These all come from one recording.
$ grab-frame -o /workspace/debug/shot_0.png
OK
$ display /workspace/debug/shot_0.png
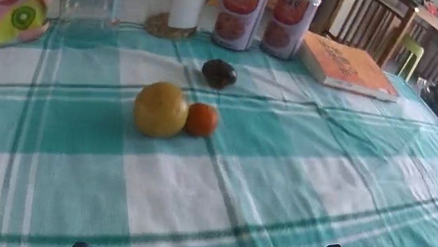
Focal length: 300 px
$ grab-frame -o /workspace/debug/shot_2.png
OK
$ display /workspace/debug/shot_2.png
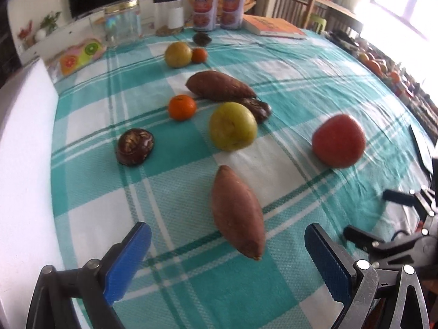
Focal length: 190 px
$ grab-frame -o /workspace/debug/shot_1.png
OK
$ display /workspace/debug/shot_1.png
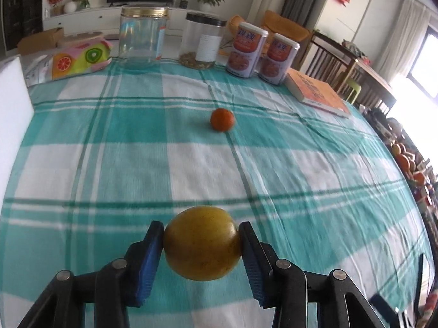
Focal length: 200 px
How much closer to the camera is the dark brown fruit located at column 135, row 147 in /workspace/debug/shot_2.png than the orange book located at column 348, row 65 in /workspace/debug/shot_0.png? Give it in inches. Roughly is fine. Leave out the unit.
12

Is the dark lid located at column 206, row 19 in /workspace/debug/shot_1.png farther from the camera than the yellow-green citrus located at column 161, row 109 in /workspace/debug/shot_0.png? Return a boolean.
true

